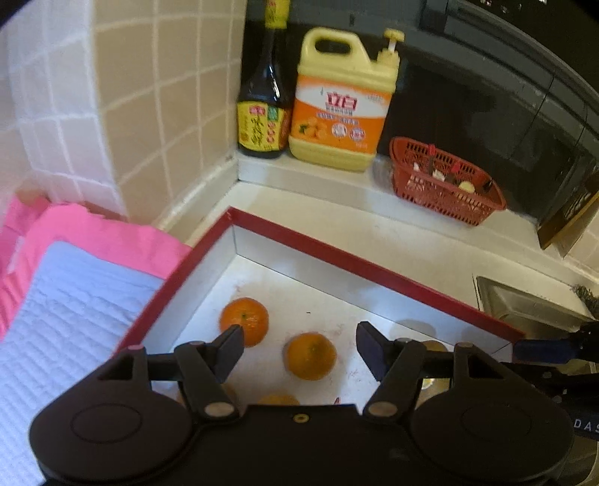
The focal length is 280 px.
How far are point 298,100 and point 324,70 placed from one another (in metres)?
0.064

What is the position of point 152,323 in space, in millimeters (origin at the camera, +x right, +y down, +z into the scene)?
(-109, 46, 184)

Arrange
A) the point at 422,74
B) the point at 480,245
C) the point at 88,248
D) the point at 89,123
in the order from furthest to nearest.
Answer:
the point at 480,245 > the point at 422,74 > the point at 88,248 > the point at 89,123

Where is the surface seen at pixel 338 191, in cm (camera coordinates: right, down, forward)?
(6.1, -11.3, 43.4)

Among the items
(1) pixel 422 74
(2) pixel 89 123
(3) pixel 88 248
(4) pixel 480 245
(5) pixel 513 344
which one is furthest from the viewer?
(4) pixel 480 245

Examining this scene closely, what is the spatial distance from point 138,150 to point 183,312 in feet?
0.537

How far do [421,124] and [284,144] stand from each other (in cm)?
24.0

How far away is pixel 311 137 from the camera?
0.400 meters

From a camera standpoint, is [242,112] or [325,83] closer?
[325,83]

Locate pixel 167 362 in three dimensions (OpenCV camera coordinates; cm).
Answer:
(-4.7, 3.6, 8.7)

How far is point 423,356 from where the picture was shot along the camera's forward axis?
0.088m

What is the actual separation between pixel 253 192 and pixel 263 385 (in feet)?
1.053

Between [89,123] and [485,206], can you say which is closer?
[89,123]

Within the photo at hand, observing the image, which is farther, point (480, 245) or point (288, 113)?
point (480, 245)

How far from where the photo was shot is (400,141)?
430mm

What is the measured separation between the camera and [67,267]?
0.740 feet

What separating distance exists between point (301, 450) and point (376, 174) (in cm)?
46.5

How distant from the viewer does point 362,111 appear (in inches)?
13.97

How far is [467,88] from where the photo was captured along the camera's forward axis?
0.320 m

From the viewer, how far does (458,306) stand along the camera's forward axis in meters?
0.205

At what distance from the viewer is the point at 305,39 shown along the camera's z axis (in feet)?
0.997

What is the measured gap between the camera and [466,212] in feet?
1.250

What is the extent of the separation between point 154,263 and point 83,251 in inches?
3.32
